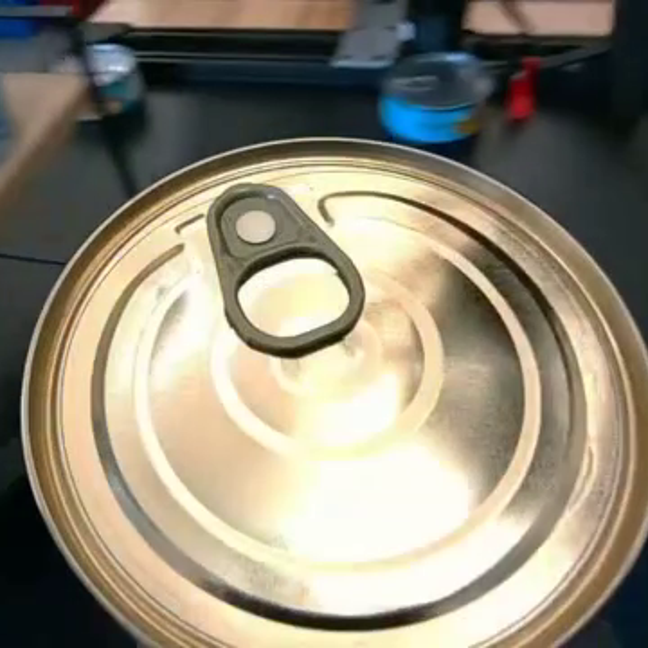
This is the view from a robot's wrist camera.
The gap from the gripper tips to the gold-lidded tin at [342, 389] is around 3.3 cm.
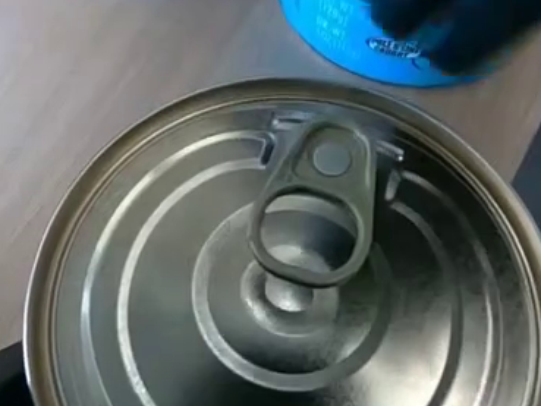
The gap from the gripper tips to the seventh can at [296, 299] is around 3.3 cm.
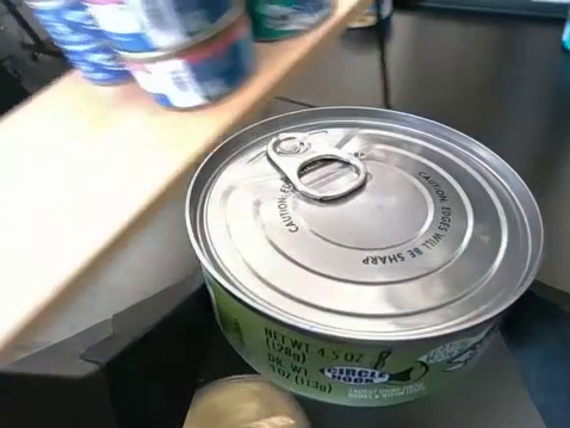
The gap from the gripper tips to the green label at [316, 361] is around 3.7 cm.
